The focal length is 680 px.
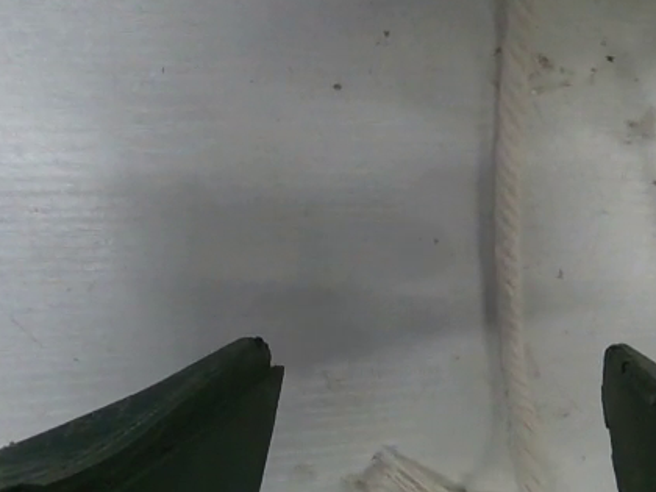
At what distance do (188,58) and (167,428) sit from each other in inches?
3.14

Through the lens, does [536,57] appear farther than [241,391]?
Yes

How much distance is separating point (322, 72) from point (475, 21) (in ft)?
0.118

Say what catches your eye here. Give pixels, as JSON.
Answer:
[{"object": "white cord", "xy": [514, 283]}]

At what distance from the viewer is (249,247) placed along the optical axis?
16.4 cm

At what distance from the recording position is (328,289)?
17.0cm

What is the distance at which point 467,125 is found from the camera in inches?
6.24

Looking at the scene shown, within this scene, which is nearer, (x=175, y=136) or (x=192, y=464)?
(x=192, y=464)

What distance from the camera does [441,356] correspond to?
0.594ft

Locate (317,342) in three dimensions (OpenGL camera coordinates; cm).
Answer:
(-0.2, -2.5, -17.5)

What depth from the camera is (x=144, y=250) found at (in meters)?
0.162

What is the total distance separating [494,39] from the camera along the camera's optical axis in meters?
0.152

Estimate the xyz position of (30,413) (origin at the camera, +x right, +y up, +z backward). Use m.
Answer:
(-0.069, -0.040, -0.173)

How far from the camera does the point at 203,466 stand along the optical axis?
0.113 m

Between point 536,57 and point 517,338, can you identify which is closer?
point 536,57

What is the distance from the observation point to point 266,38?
14.8cm

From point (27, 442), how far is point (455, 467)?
133 mm
